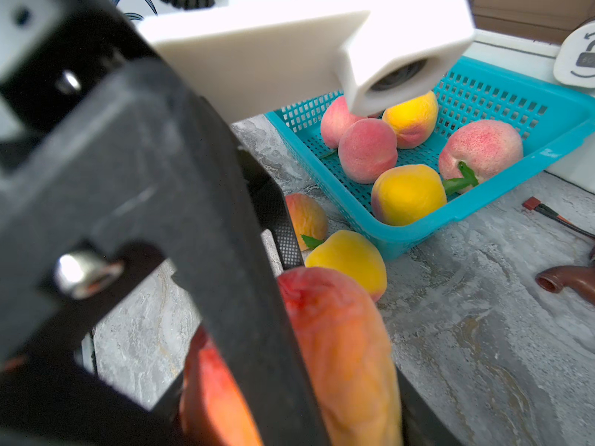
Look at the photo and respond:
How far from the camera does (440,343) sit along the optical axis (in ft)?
0.793

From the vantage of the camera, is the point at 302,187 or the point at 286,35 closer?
the point at 286,35

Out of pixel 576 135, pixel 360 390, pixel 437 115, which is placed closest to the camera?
pixel 360 390

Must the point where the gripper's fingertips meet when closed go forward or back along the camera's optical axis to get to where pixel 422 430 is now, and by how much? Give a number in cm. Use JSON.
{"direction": "back", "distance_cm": 3.6}

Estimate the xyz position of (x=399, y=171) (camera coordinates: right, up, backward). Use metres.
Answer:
(0.112, 0.054, -0.276)

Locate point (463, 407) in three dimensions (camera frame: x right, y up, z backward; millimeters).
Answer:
(137, -143, -213)

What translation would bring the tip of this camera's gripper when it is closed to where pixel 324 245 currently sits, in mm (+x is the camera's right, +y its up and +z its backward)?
(27, 28, -152)

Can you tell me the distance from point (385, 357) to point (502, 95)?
367 mm

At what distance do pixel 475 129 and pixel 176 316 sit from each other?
40.4 cm

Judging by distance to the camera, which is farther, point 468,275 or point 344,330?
point 468,275

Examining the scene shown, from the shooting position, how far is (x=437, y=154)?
37.7cm

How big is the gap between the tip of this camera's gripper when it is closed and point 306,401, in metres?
0.051

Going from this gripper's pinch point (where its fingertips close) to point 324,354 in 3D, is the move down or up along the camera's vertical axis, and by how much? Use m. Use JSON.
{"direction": "up", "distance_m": 0.018}

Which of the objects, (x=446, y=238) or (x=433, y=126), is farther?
(x=433, y=126)

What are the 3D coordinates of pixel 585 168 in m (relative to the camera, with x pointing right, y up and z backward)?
(0.325, 0.057, -0.289)

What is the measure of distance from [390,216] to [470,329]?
0.124 m

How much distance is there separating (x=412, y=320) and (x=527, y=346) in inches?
3.71

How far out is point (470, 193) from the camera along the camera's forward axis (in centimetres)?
20.7

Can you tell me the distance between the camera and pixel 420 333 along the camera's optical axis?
0.250 m

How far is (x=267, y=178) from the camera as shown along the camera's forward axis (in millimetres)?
133

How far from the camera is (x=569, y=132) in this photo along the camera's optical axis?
0.741 feet

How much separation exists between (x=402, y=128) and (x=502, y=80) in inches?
4.49

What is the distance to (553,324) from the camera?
0.772 ft

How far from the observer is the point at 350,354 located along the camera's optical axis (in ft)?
0.212

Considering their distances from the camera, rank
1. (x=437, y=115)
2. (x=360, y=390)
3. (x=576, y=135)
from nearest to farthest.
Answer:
1. (x=360, y=390)
2. (x=576, y=135)
3. (x=437, y=115)

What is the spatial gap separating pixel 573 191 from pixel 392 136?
0.724ft

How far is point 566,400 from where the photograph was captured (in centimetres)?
20.6
